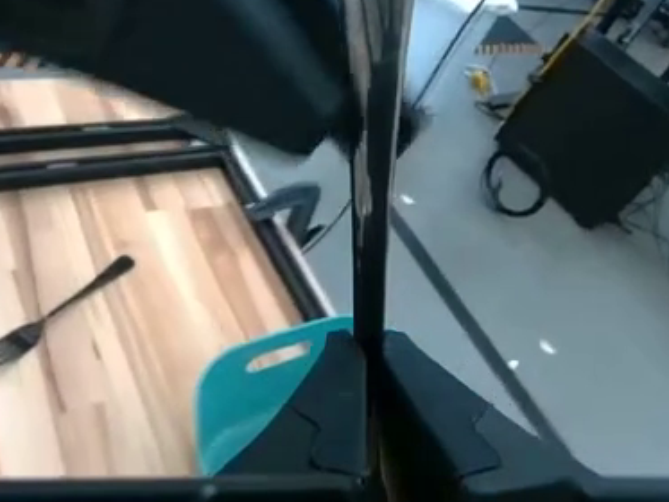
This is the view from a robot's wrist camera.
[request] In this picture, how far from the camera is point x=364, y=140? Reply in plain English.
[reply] Point x=364, y=140 sits 10.7 centimetres from the camera.
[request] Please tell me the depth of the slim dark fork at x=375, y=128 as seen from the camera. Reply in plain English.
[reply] The distance between the camera and the slim dark fork at x=375, y=128 comes out to 10.6 centimetres.
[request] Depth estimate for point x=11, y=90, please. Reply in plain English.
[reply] Measured from the camera, point x=11, y=90 is 67.3 centimetres away.
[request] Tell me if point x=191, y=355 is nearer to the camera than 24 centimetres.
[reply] no
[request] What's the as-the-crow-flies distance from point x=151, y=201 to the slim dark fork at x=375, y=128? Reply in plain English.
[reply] The Euclidean distance from point x=151, y=201 to the slim dark fork at x=375, y=128 measures 58.0 centimetres.
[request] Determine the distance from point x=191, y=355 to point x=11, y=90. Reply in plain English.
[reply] The direct distance between point x=191, y=355 and point x=11, y=90 works out to 39.9 centimetres.
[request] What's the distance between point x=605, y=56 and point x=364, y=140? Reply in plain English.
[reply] Going straight from point x=605, y=56 to point x=364, y=140 covers 238.8 centimetres.
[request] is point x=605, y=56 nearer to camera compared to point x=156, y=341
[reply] no
